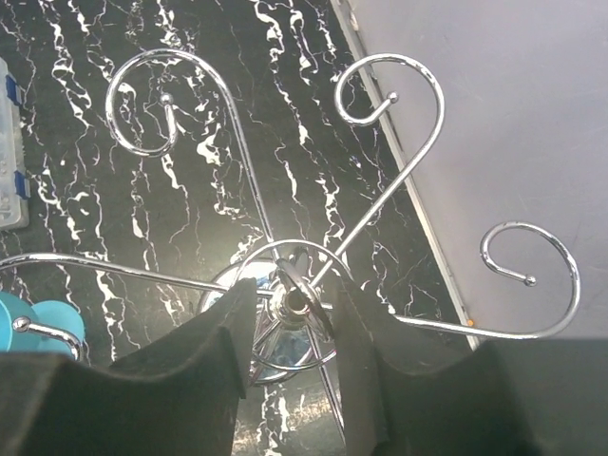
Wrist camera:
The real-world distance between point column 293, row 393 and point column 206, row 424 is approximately 42.7 cm.
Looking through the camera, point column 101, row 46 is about 53.4 cm away.
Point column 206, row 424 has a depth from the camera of 7.5 cm.
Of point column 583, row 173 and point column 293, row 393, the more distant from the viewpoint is point column 293, row 393.
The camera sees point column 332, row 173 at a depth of 54.5 cm.
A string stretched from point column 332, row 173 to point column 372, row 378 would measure 47.9 cm.
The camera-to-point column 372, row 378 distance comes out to 7.7 cm.
